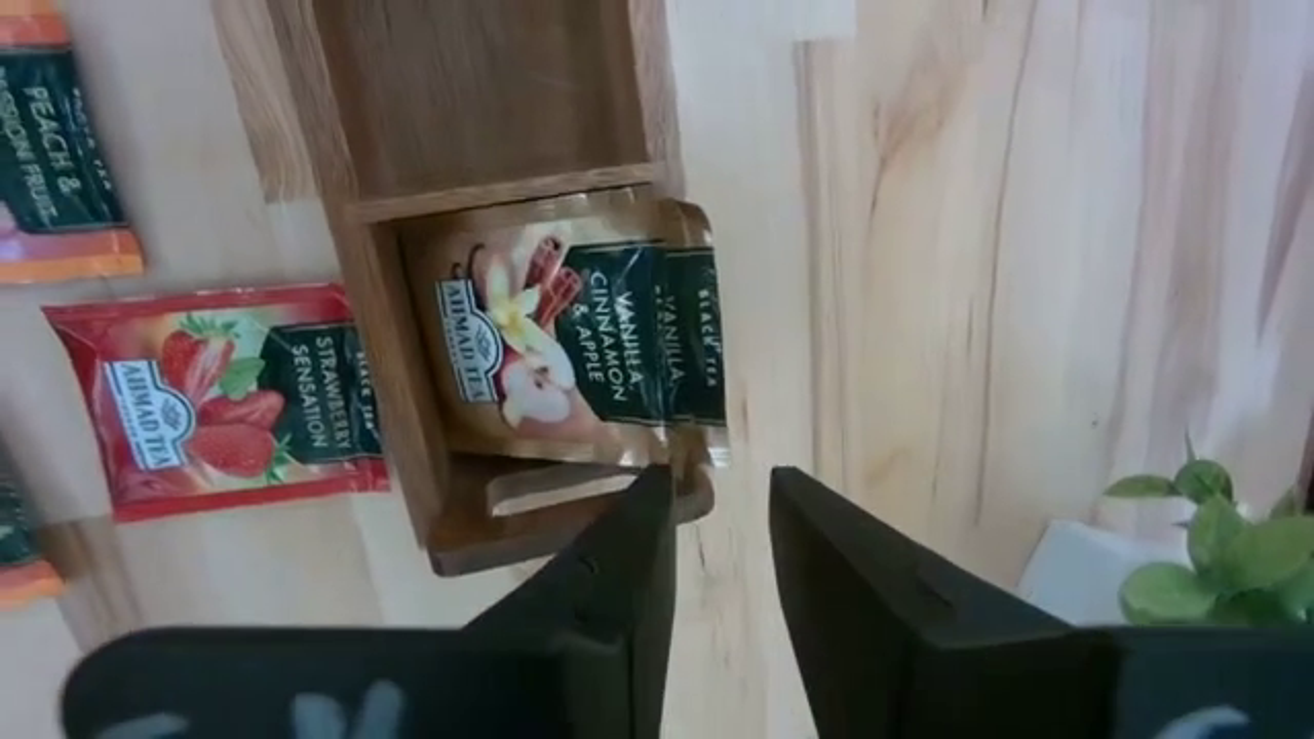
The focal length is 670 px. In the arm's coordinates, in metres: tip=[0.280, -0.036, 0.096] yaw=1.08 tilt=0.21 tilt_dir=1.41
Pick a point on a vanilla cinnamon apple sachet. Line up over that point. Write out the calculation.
Vanilla cinnamon apple sachet: pixel (565, 349)
Going straight down, the gripper lands at: (668, 400)
Gap right in the picture ≈ -0.021 m
Gap up in the picture ≈ 0.010 m
Picture right, in the arm's axes = (cos(yaw), sin(yaw)) = (cos(1.08), sin(1.08)) = (0.471, 0.882)
Picture up, in the arm's axes = (-sin(yaw), cos(yaw)) = (-0.882, 0.471)
Move = gap right × picture right + gap up × picture up = -0.021 × (0.471, 0.882) + 0.010 × (-0.882, 0.471) = (-0.019, -0.014) m
Goal = tip + move = (0.280, -0.036) + (-0.019, -0.014) = (0.261, -0.050) m
Distance to move = √((-0.019)² + (-0.014)²) = 0.024 m
Lined up already (within 0.02 m)? 0.024 ≥ 0.02, so no
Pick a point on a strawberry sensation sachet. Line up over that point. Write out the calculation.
Strawberry sensation sachet: pixel (216, 401)
Going straight down, the gripper lands at: (668, 400)
Gap right in the picture ≈ -0.117 m
Gap up in the picture ≈ -0.012 m
Picture right, in the arm's axes = (cos(yaw), sin(yaw)) = (cos(1.08), sin(1.08)) = (0.471, 0.882)
Picture up, in the arm's axes = (-sin(yaw), cos(yaw)) = (-0.882, 0.471)
Move = gap right × picture right + gap up × picture up = -0.117 × (0.471, 0.882) + (-0.012) × (-0.882, 0.471) = (-0.045, -0.109) m
Goal = tip + move = (0.280, -0.036) + (-0.045, -0.109) = (0.235, -0.145) m
Distance to move = √((-0.045)² + (-0.109)²) = 0.118 m
Lined up already (within 0.02 m)? 0.118 ≥ 0.02, so no
